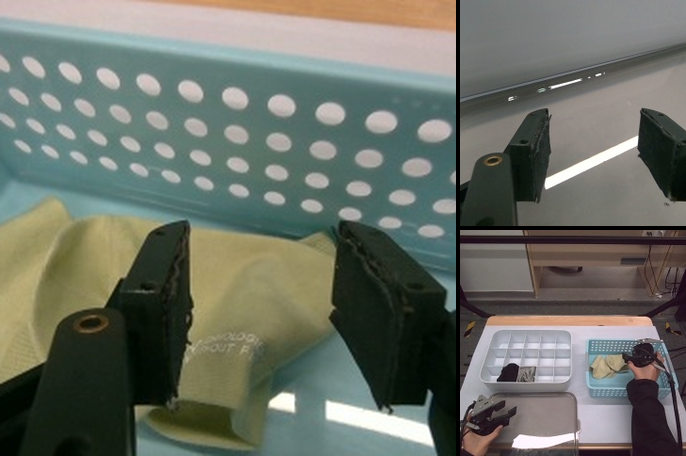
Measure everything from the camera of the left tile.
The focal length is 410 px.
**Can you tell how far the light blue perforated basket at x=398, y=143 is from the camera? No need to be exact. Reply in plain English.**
The z-distance from the camera to the light blue perforated basket at x=398, y=143 is 13 cm.

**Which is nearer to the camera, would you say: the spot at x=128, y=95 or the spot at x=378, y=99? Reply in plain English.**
From the camera's viewpoint, the closer of the spot at x=128, y=95 and the spot at x=378, y=99 is the spot at x=378, y=99.

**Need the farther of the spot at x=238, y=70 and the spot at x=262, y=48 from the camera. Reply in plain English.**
Of the spot at x=238, y=70 and the spot at x=262, y=48, the more distant from the viewpoint is the spot at x=262, y=48.

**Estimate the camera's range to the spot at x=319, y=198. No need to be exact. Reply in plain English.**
Relative to the camera, the spot at x=319, y=198 sits at a depth of 16 cm.

